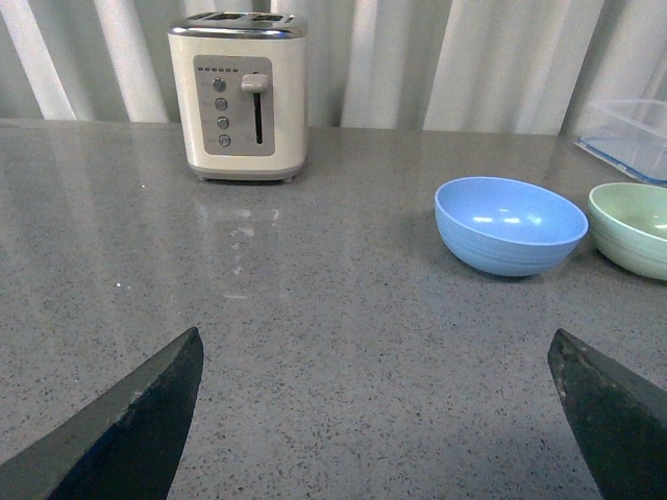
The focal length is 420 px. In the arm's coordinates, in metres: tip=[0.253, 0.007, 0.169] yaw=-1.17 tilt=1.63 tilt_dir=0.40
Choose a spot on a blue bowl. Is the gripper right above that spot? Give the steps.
Blue bowl: pixel (505, 226)
Spot straight below the gripper: below the image
Error right in the image ≈ 0.172 m
Error up in the image ≈ 0.308 m
Image right, in the arm's axes = (cos(yaw), sin(yaw)) = (cos(-1.17), sin(-1.17)) = (0.390, -0.921)
Image up, in the arm's axes = (-sin(yaw), cos(yaw)) = (0.921, 0.390)
Move = error right × image right + error up × image up = 0.172 × (0.390, -0.921) + 0.308 × (0.921, 0.390) = (0.351, -0.038) m
Target = tip + move = (0.253, 0.007) + (0.351, -0.038) = (0.604, -0.031) m
Distance to move = √(0.351² + (-0.038)²) = 0.353 m
Lined up (within 0.02 m)? 0.353 ≥ 0.02, so no
